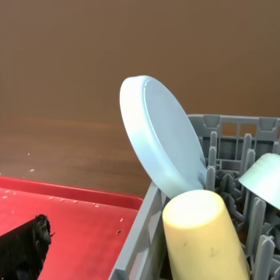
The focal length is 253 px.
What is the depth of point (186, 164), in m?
0.317
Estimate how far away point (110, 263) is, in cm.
29.5
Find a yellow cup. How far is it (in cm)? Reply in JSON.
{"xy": [205, 232], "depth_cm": 20.4}
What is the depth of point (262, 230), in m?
0.294
